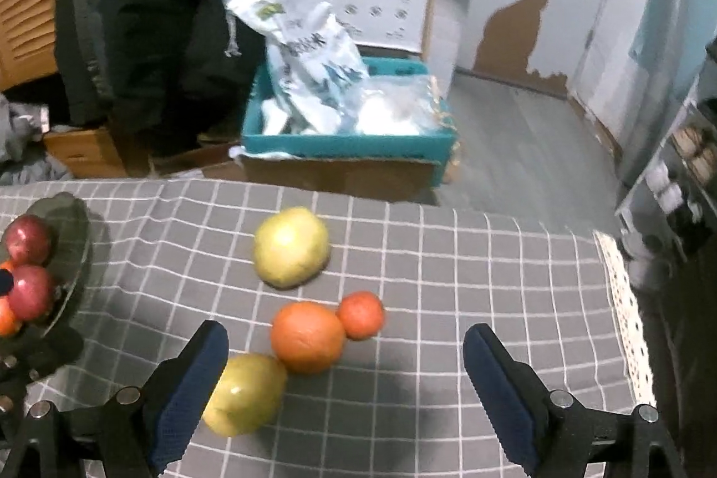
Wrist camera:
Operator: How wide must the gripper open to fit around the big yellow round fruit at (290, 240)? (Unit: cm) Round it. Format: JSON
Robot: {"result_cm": 8}
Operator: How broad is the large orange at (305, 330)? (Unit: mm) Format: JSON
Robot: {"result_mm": 62}
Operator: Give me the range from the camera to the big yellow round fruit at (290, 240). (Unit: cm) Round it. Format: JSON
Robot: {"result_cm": 30}
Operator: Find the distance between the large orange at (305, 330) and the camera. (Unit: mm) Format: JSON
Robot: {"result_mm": 263}
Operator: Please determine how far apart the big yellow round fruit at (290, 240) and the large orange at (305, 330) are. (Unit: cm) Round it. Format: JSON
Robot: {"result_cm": 8}
